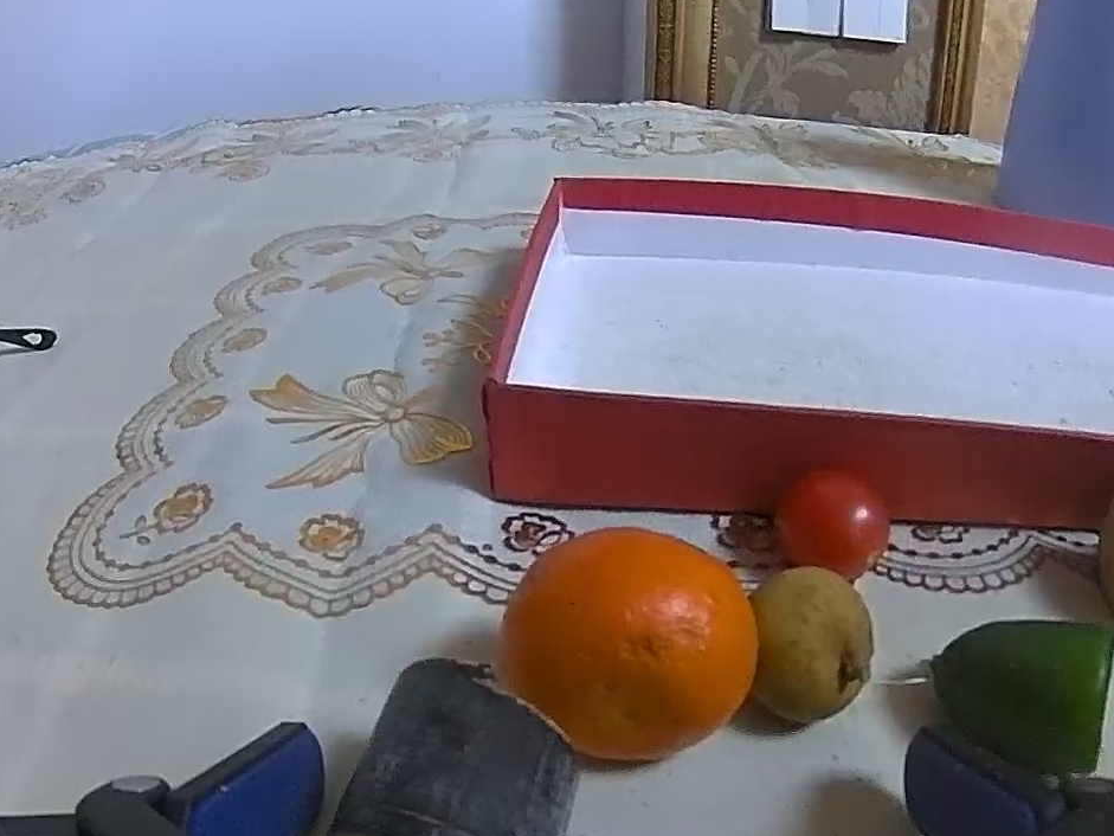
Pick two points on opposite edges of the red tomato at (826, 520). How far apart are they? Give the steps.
Physical size ~ 2.6 cm
Endpoints: (778, 508), (887, 536)
Apparent size = sqrt((887 - 778)**2 + (536 - 508)**2) = 113 px
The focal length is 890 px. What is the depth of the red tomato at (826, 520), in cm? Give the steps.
Distance = focal length * physical size / apparent size = 890 * 2.6 / 113 = 20.5 cm
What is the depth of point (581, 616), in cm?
14.3
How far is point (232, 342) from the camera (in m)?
0.299
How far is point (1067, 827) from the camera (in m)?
0.082
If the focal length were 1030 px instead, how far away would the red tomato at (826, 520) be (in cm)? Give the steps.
Distance = focal length * physical size / apparent size = 1030 * 2.6 / 113 = 23.7 cm
